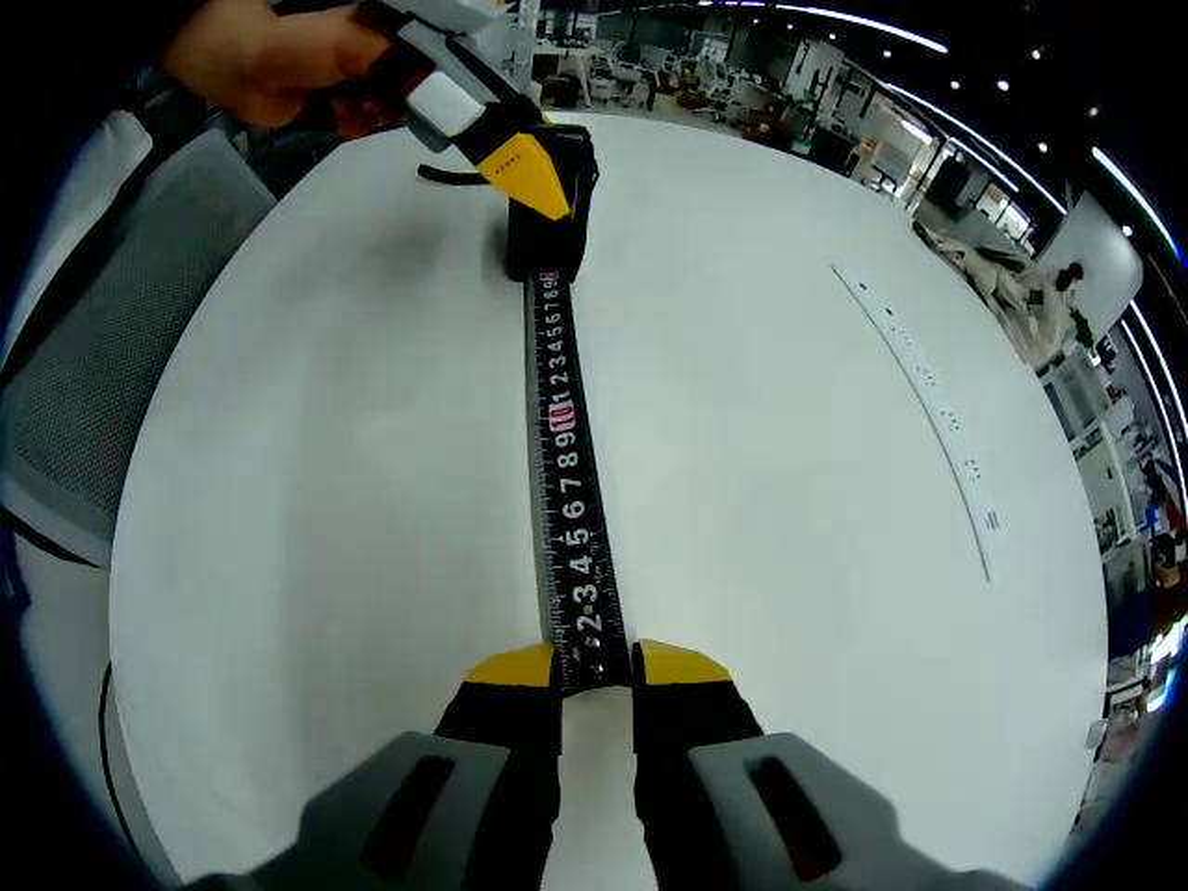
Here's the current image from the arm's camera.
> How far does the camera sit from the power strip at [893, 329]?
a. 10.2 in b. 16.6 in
a
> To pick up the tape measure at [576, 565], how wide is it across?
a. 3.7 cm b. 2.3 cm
b
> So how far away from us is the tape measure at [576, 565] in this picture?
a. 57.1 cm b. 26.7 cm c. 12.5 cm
c
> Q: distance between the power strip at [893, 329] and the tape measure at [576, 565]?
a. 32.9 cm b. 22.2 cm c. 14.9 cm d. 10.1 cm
a
